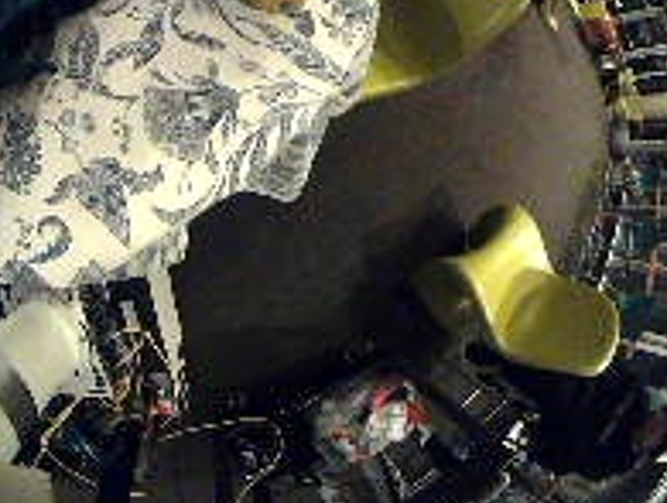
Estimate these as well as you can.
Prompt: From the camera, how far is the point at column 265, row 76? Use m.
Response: I'd say 0.201 m.

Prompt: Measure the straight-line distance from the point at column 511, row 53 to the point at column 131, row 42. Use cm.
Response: Somewhere around 271.9 cm.

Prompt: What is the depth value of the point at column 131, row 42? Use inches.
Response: Approximately 5.6 in.

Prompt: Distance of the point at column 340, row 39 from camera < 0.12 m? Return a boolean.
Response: False

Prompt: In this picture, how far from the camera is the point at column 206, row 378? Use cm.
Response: Roughly 107.5 cm.

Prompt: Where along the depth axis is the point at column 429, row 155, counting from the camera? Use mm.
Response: About 1334 mm.

